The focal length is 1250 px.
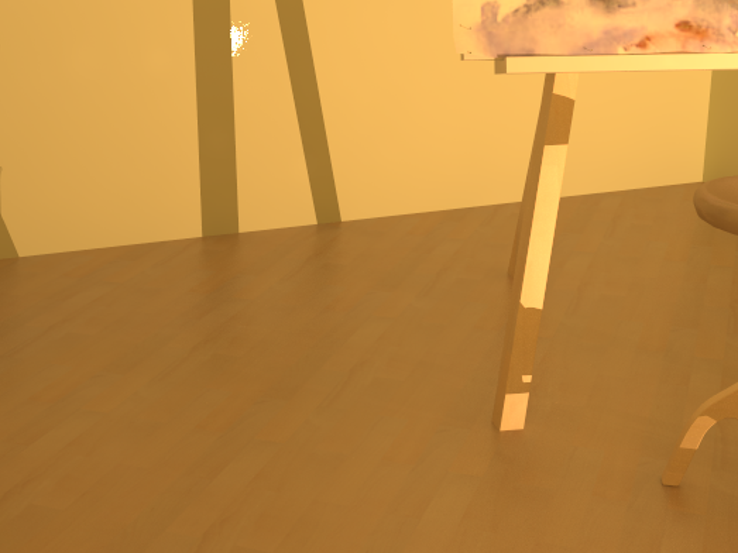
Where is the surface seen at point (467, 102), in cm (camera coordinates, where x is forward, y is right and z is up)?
(421, 33, 58)

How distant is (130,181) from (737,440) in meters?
1.95

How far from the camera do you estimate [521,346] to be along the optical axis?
2.55 meters

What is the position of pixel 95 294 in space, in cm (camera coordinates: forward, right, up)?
(331, -73, -5)

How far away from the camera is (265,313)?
320 cm

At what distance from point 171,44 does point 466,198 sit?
3.94ft

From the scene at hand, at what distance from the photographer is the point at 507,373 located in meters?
2.55

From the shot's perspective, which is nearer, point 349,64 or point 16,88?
point 16,88

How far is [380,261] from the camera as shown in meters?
3.67

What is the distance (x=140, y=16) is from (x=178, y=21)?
0.40 ft

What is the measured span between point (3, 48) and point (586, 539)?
2173 mm

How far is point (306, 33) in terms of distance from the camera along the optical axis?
12.7 ft

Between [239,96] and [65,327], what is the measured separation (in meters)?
1.08

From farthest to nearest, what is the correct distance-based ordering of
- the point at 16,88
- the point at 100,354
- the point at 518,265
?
1. the point at 16,88
2. the point at 100,354
3. the point at 518,265

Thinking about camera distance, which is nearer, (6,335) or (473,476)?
(473,476)

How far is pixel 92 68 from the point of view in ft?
11.7

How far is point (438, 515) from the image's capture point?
7.25 ft

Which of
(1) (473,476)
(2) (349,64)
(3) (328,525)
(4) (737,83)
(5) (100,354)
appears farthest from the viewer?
(4) (737,83)

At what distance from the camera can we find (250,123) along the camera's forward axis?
152 inches

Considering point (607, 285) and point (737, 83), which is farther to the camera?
point (737, 83)

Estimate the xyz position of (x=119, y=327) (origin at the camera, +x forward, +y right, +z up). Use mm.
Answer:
(3063, -616, -128)

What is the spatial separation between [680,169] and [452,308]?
1784 mm

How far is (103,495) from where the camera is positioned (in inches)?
87.6
